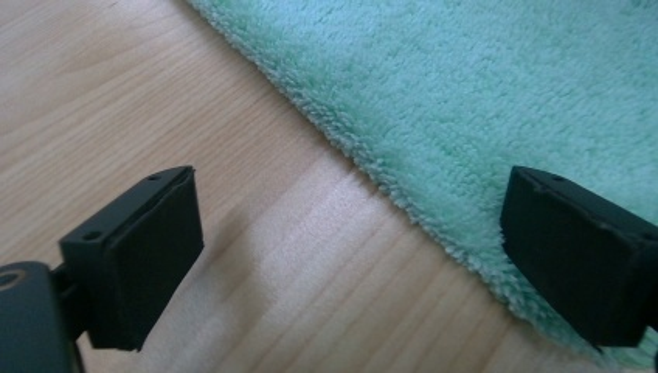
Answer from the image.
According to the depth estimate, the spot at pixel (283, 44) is 12cm from the camera.
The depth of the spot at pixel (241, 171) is 12cm.
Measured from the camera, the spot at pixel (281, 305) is 10cm away.
